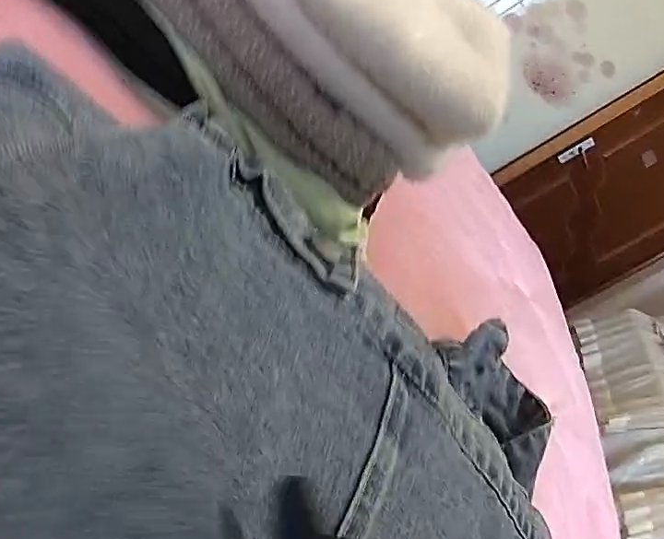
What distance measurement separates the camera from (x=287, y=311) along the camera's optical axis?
0.619 feet

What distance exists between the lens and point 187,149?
189 millimetres

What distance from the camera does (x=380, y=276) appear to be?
1.167ft

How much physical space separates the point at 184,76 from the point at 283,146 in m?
0.057

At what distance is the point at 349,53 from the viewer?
0.240m

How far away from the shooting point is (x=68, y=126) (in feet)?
0.482

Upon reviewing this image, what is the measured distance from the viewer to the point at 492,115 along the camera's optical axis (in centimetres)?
26.1

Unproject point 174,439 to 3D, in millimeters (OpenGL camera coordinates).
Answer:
(-36, -39, -123)

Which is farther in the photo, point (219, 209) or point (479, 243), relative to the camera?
point (479, 243)

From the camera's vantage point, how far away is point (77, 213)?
132 millimetres

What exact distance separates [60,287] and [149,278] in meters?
0.030

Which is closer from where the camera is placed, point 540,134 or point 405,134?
point 405,134

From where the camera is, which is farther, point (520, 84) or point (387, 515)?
point (520, 84)

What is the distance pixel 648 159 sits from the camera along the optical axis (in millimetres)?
2496

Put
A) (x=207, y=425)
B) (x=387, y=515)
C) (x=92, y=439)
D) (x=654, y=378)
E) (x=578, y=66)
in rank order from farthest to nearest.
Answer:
1. (x=578, y=66)
2. (x=654, y=378)
3. (x=387, y=515)
4. (x=207, y=425)
5. (x=92, y=439)

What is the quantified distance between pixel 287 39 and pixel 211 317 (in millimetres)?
144

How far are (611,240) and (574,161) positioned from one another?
1.560ft

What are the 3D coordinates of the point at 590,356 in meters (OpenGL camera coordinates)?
(0.903, -0.255, -1.794)

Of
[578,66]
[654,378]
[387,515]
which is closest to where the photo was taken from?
[387,515]

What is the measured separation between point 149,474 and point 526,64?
206.0cm

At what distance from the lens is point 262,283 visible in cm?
18.6

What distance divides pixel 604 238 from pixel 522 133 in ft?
3.506

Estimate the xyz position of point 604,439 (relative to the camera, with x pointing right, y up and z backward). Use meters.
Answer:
(0.806, -0.434, -1.444)
